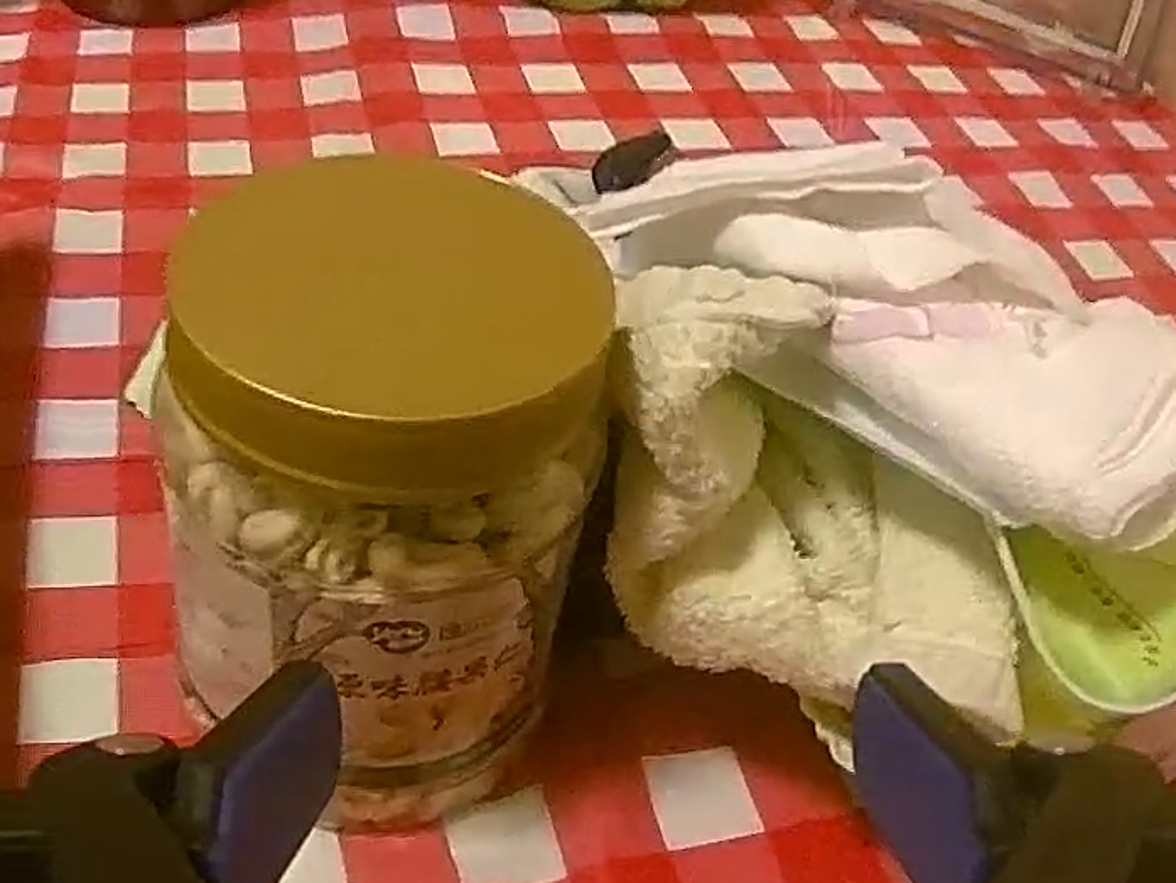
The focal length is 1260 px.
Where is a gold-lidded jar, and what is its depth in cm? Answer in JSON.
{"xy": [385, 336], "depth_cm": 24.0}
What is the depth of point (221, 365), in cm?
22.7
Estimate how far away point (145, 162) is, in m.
0.51
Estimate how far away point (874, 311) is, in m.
0.30
